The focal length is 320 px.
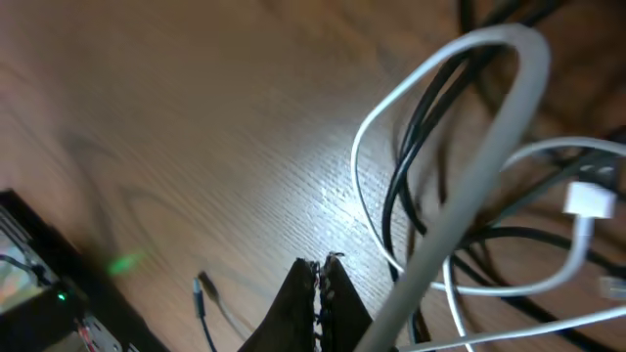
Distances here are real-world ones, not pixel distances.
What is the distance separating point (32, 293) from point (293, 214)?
418mm

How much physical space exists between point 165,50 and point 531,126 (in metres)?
0.240

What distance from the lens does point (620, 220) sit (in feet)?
0.452

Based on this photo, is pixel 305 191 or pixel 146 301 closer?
pixel 305 191

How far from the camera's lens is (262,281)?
0.256 m

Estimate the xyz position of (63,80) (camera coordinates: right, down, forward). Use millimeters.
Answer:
(-247, -94, 314)

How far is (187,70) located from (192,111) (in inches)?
1.18

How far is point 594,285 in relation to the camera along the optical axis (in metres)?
0.149

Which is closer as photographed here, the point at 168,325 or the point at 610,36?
the point at 610,36

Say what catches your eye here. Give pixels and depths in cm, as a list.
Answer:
- white plug [590, 200]: 13.8 cm

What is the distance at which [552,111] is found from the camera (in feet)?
0.455

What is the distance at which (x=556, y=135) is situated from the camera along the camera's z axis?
0.140m

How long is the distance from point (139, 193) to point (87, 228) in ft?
0.440

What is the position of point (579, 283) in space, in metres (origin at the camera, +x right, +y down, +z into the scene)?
(0.130, 0.052, 0.152)

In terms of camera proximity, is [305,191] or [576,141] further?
[305,191]

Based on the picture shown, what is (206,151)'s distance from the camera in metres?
0.246

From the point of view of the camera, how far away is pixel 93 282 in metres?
0.406

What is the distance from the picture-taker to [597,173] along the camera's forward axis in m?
0.136
